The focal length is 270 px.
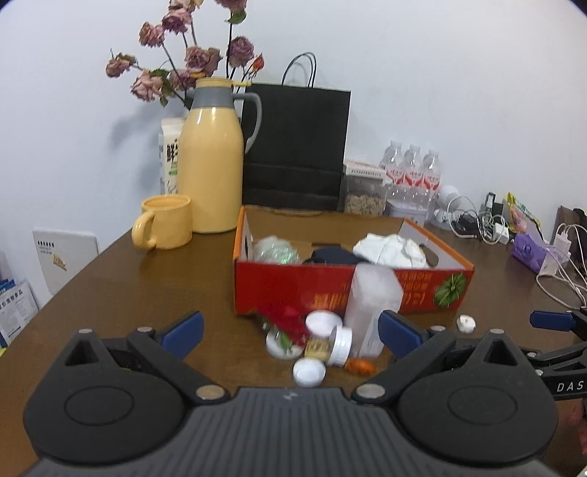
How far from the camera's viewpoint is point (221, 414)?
0.05 meters

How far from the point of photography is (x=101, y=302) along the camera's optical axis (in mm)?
300

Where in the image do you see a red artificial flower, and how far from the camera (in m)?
(288, 319), 0.261 m

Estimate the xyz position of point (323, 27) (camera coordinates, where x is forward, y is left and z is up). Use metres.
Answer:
(0.584, -0.087, 0.607)

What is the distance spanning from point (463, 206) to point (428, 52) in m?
0.51

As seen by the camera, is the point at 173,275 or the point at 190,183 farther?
the point at 190,183

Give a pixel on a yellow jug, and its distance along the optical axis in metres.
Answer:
(213,161), 0.491 metres

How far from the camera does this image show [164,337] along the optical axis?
98mm

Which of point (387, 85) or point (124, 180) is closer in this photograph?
point (387, 85)

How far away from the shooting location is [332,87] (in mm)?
661

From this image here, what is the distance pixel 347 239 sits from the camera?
53.4 cm

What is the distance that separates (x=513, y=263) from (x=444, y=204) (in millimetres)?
280

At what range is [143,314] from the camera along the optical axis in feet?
0.97

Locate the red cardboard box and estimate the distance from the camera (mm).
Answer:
[330,290], 302 mm

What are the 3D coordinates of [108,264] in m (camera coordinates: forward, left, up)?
(0.386, 0.310, -0.033)

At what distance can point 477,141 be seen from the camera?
70.4cm

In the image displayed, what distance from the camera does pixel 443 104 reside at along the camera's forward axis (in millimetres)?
665

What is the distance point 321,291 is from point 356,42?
70.9 cm

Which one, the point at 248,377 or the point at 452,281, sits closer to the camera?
the point at 248,377

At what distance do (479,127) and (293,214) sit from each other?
72.2 cm

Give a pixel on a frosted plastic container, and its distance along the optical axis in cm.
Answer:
[372, 305], 23.7 cm

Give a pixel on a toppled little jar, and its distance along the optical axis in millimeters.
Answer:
(330, 347), 249 millimeters
